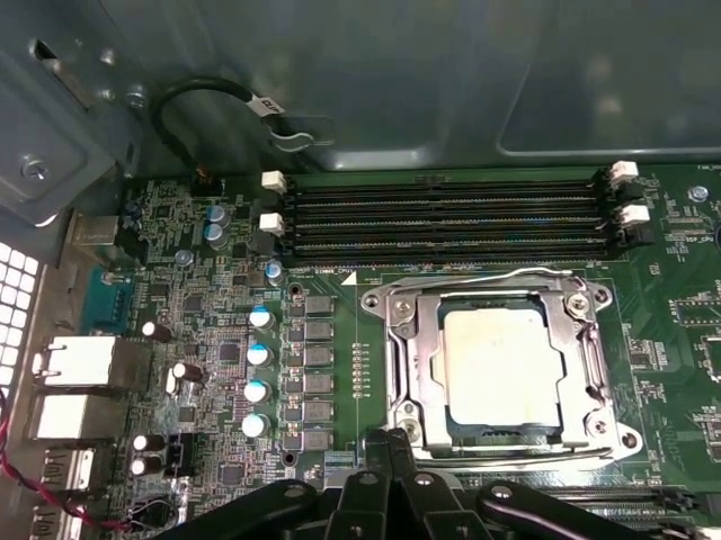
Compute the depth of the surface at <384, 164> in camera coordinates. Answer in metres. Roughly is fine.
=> 0.21 m, roughly.
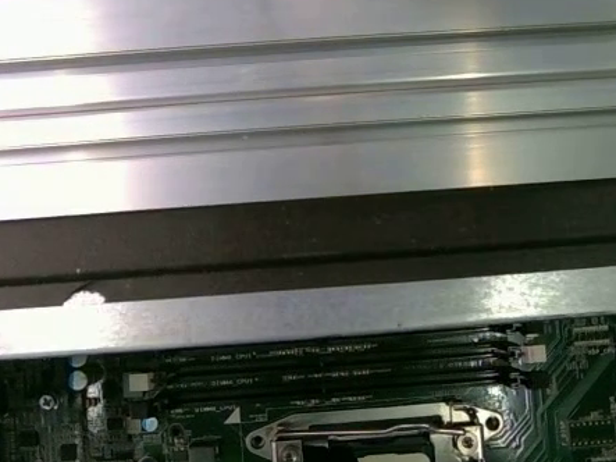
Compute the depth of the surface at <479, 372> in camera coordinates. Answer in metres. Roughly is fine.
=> 0.22 m, roughly.
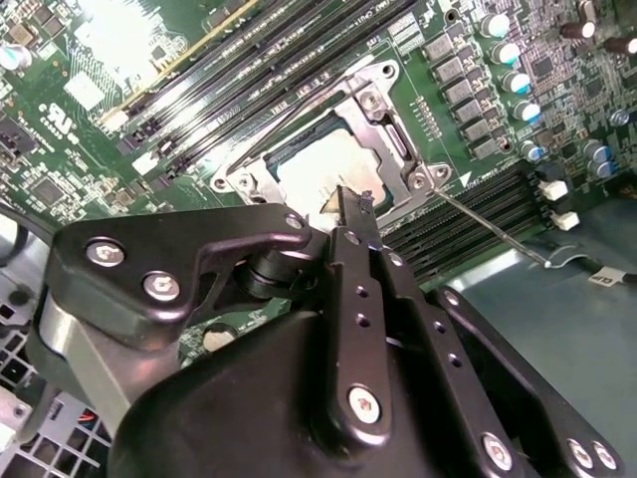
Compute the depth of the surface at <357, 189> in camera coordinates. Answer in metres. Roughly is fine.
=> 0.19 m, roughly.
